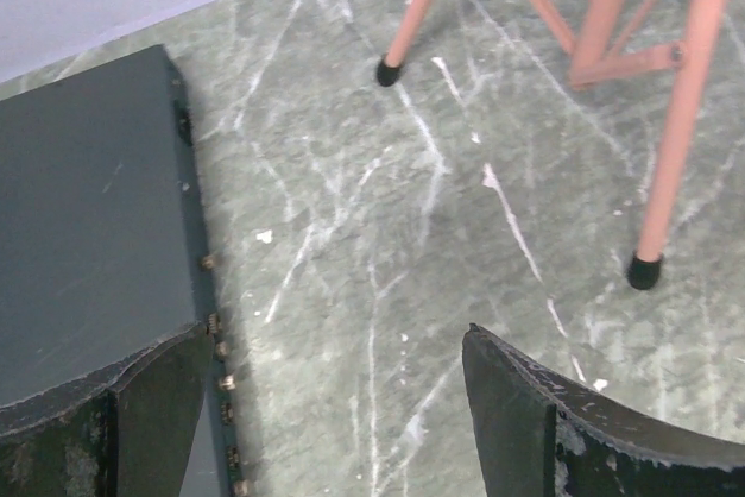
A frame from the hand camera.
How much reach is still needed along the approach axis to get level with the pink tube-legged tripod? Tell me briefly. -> 21 cm forward.
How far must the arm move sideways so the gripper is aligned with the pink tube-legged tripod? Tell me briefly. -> Probably 15 cm to the right.
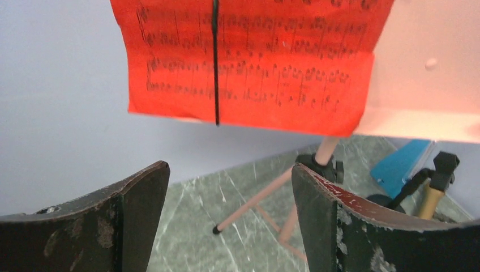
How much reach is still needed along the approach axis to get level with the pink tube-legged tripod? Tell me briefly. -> 12 cm forward.
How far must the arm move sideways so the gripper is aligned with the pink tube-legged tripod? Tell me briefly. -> Probably 12 cm to the right.
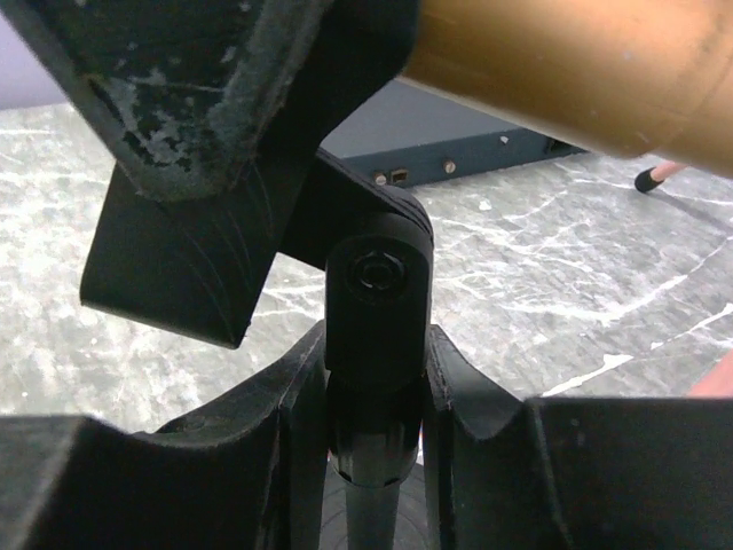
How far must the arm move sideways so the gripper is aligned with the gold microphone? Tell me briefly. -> Probably 4 cm to the right.
